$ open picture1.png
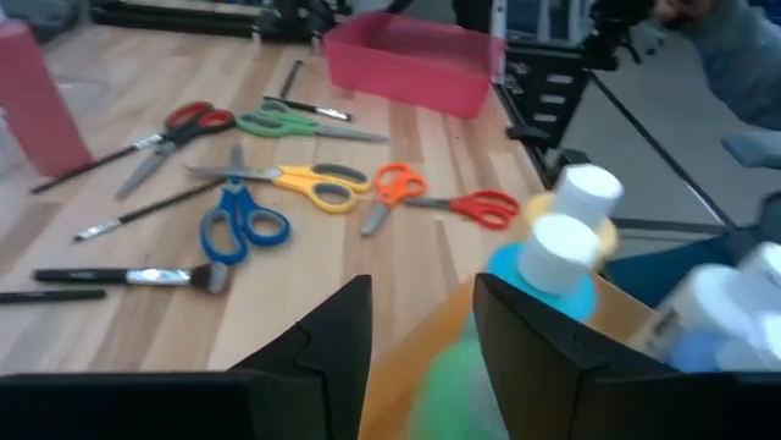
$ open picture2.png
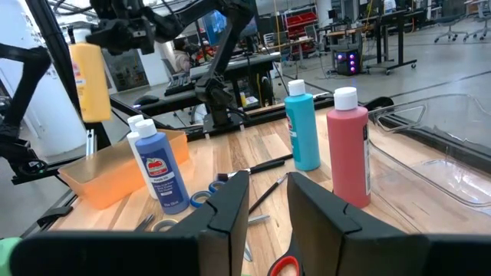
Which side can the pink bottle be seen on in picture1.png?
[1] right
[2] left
[2] left

